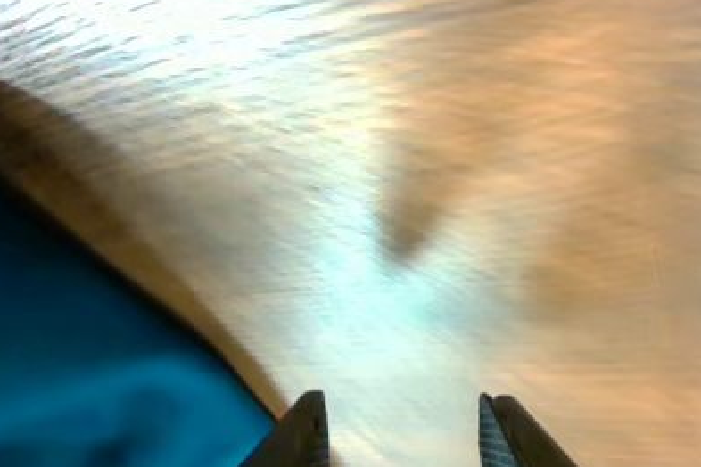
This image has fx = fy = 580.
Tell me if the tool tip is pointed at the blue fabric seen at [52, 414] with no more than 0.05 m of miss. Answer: No
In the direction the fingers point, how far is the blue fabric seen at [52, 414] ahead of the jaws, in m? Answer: 0.020 m
